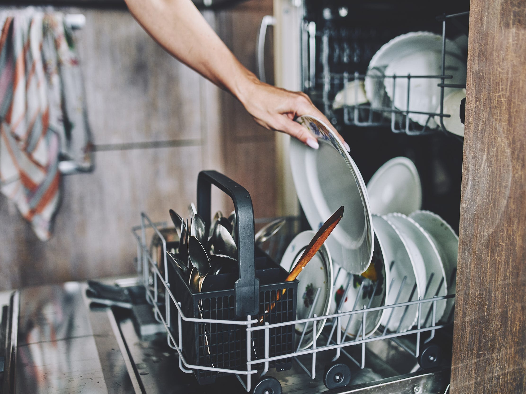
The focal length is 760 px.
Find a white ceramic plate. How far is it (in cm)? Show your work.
Pixel: (332, 192)
Edges: (304, 115), (362, 271)
Size in the image = √((362 − 304)² + (271 − 115)²) = 166 px
Real size ≈ 24.6 cm
Distance from the camera = focal length × real size ÷ size in the image = 760 × 24.6 ÷ 166 = 112.6 cm
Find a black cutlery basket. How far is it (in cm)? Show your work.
Pixel: (234, 298)
Edges: (231, 180), (236, 369)
Size in the image = √((236 − 231)² + (369 − 180)²) = 189 px
Real size ≈ 23.6 cm
Distance from the camera = focal length × real size ÷ size in the image = 760 × 23.6 ÷ 189 = 94.9 cm
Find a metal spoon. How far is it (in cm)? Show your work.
Pixel: (199, 276)
Edges: (192, 235), (212, 365)
Size in the image = √((212 − 192)² + (365 − 235)²) = 132 px
Real size ≈ 16.5 cm
Distance from the camera = focal length × real size ÷ size in the image = 760 × 16.5 ÷ 132 = 95.0 cm
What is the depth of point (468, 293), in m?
0.93
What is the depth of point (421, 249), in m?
1.13
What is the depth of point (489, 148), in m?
0.89
